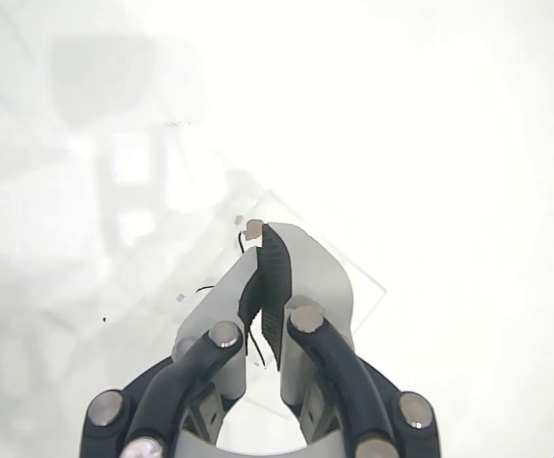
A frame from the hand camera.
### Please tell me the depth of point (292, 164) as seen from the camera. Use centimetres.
Close to 19.0cm.

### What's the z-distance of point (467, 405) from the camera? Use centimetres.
Approximately 31.1cm.

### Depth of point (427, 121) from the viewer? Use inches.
8.5in or so.

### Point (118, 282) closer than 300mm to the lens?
Yes

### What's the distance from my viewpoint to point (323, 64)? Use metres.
I'd estimate 0.181m.

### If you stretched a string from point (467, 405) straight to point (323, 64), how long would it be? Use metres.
About 0.335m, straight-line.

